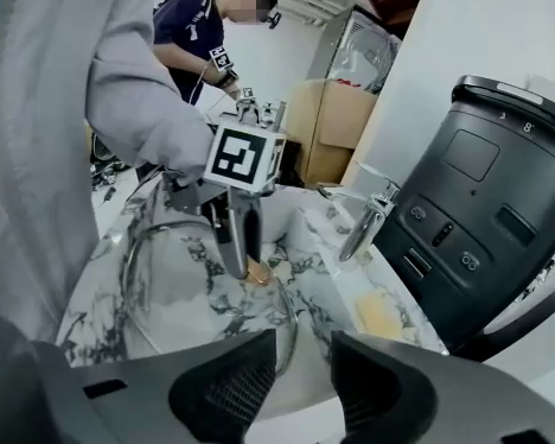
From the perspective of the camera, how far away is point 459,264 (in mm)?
355

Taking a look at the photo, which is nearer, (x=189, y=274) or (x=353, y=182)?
(x=189, y=274)

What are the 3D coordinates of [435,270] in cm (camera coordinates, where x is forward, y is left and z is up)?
(42.1, -49.6, -14.1)

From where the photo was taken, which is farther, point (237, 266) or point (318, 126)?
point (318, 126)

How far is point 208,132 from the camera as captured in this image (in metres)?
0.22

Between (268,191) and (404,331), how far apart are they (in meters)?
0.31

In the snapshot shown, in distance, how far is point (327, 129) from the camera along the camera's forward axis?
72.0 centimetres

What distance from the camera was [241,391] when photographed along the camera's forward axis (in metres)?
0.06

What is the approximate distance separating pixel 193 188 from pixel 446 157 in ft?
2.29

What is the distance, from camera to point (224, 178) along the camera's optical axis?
0.20m

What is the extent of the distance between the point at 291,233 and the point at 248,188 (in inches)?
12.32

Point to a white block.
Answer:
(293, 431)

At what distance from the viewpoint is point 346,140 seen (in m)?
0.75

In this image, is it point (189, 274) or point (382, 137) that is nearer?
point (189, 274)

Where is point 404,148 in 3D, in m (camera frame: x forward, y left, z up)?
(0.693, -0.581, 0.360)

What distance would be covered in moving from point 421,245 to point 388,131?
49.2cm

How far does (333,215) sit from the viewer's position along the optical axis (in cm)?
44.2

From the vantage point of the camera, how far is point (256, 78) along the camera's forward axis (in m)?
1.70
